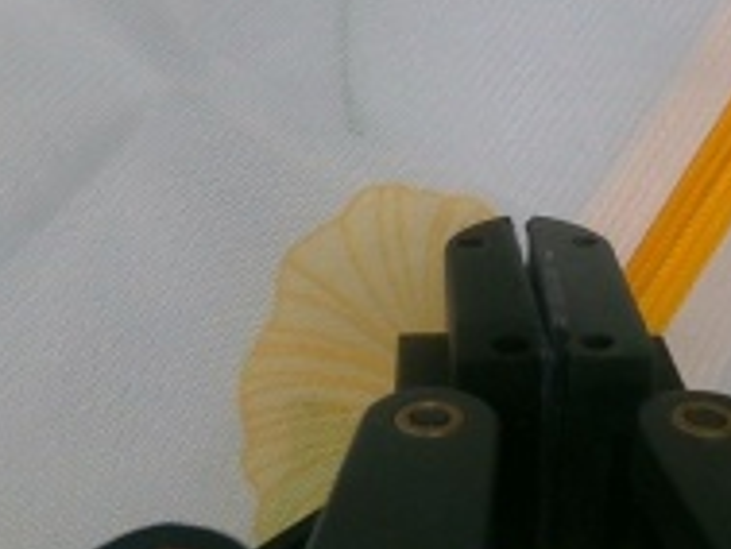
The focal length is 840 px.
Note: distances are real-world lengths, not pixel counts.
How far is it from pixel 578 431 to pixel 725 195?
58 millimetres

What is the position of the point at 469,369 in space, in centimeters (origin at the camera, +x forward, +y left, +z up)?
(7.7, -1.0, -0.9)

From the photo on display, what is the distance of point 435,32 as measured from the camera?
0.126 metres

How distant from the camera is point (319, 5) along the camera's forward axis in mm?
128

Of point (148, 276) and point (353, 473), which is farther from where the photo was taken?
point (148, 276)

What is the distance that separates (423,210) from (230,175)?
0.027 metres

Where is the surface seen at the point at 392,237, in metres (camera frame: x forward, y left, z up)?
(0.116, -0.004, 0.005)

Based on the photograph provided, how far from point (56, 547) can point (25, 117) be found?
59 mm

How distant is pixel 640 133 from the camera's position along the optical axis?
12.0 cm

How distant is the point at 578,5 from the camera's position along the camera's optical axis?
127 mm

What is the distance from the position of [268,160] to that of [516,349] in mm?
55

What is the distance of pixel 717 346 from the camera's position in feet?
0.356

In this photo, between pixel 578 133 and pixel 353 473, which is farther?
pixel 578 133

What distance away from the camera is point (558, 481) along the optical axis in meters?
0.077

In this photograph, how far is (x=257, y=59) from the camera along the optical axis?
0.126 meters

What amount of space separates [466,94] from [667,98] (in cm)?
3.0

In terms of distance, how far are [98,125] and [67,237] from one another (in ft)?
0.056

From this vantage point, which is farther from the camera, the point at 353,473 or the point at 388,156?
the point at 388,156

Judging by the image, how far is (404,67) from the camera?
4.90 inches

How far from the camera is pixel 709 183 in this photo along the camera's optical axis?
0.116 meters

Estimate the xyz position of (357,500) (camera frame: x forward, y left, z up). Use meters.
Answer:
(0.062, 0.000, -0.017)
